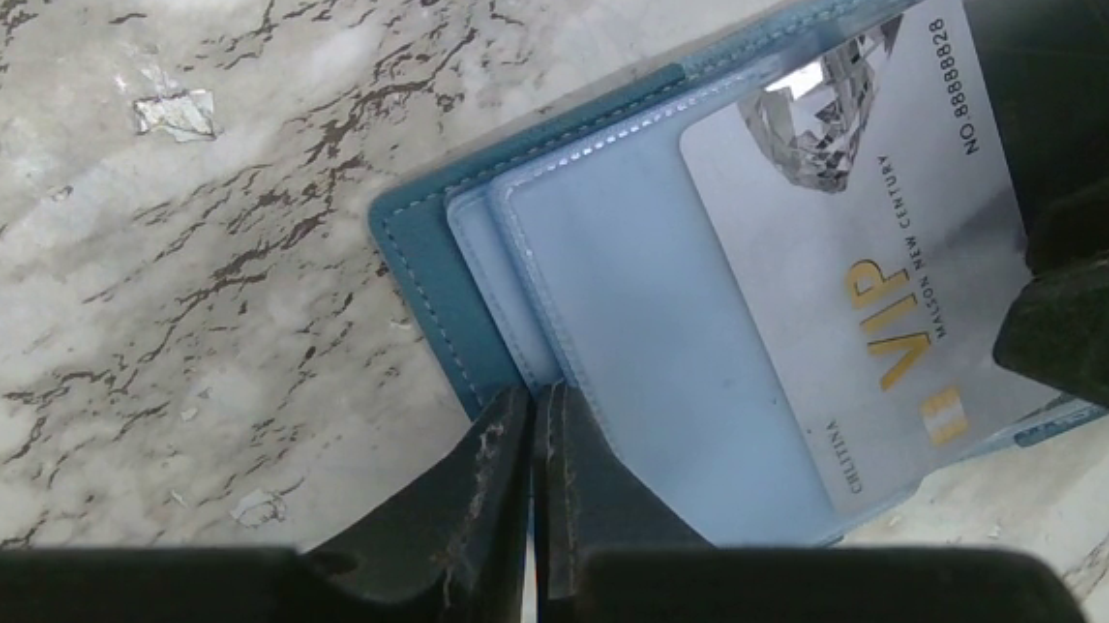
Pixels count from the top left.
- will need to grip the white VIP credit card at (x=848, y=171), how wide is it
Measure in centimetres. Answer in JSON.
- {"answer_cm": 5.3}
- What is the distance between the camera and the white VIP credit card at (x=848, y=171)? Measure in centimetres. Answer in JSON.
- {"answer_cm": 14.8}
